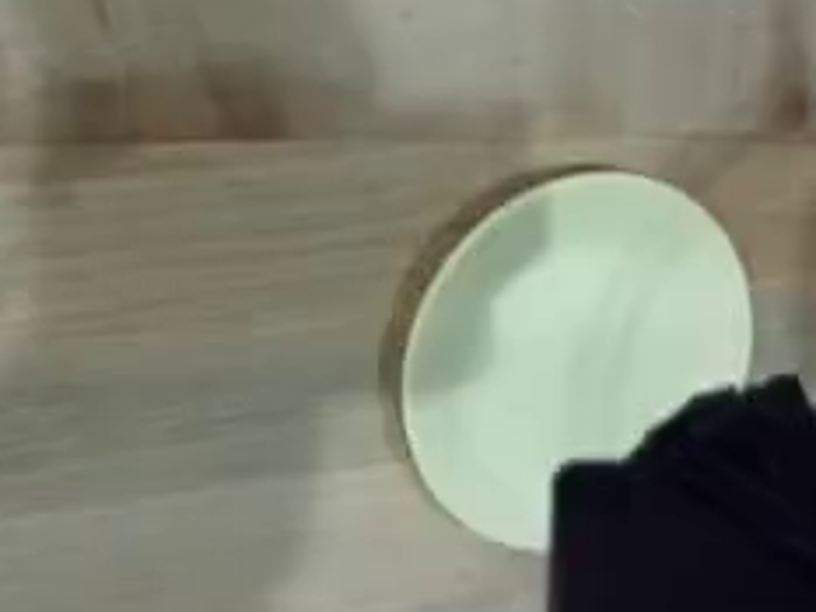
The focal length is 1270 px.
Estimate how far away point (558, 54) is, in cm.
34.8
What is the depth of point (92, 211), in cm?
30.4
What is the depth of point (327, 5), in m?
0.316
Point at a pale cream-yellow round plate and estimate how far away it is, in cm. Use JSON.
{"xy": [583, 309], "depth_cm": 37.4}
